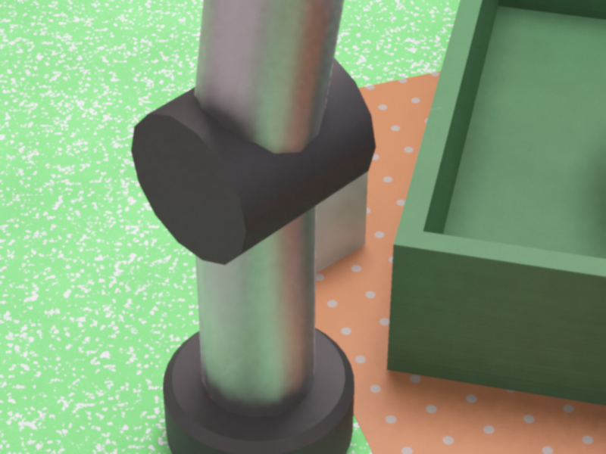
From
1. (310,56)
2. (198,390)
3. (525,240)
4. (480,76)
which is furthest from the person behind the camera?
(480,76)

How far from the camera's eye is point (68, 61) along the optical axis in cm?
90.3

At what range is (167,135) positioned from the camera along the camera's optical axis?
576 mm

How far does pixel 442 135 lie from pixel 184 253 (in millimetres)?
140

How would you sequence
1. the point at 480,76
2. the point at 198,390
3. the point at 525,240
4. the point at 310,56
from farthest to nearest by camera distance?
the point at 480,76, the point at 525,240, the point at 198,390, the point at 310,56

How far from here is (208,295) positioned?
630mm

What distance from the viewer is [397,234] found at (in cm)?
68.5

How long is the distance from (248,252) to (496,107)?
0.982 ft

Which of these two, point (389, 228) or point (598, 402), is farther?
point (389, 228)

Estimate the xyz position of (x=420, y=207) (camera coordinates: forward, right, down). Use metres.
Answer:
(0.698, 0.050, -0.008)

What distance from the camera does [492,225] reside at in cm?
79.8

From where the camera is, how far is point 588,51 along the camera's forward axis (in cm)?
90.5

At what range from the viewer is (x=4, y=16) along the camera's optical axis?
3.067 ft

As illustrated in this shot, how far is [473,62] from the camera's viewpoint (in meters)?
0.817

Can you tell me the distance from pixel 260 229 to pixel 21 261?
0.239m

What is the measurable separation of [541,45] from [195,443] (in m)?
0.356

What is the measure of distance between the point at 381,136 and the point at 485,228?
0.089 meters

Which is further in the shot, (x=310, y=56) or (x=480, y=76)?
(x=480, y=76)

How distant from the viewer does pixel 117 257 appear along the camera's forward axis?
2.576 feet

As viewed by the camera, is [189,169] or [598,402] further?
[598,402]

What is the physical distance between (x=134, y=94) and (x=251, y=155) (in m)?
0.327

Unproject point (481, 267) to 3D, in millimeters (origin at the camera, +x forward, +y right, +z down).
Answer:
(678, 73, 17)

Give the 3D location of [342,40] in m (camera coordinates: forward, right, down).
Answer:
(0.918, 0.022, -0.104)
